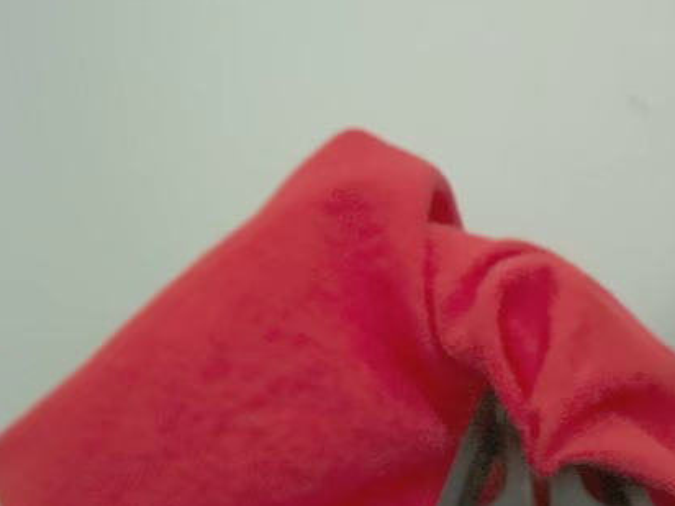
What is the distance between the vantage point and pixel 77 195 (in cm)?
62.2

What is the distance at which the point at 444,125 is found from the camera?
0.677m

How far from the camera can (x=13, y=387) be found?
65.4 cm

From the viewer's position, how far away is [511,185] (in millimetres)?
713

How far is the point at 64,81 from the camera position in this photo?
59.8 cm

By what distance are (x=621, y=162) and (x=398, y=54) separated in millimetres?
243

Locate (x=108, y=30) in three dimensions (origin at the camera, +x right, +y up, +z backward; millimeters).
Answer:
(-146, 146, -595)

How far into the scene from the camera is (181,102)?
621mm

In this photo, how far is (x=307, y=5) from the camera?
0.620 meters

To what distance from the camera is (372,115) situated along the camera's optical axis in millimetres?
659

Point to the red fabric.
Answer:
(244,470)

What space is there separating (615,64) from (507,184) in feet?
0.473

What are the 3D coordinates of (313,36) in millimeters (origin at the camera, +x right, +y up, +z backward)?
(-14, 158, -629)
